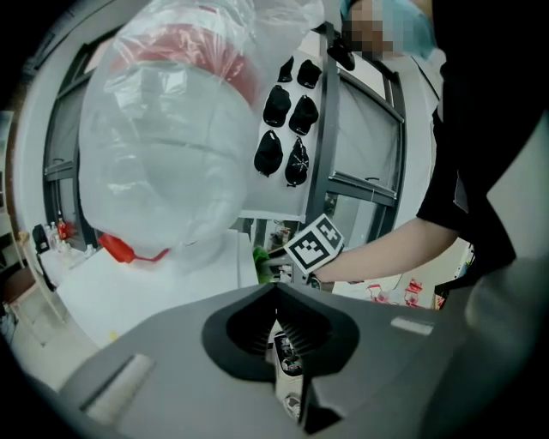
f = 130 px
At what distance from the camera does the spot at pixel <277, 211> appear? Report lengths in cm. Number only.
76.9
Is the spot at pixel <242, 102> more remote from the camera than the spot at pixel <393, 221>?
no
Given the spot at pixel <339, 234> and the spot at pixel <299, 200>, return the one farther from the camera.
spot at pixel <299, 200>
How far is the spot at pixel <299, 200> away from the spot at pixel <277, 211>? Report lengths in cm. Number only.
15.2
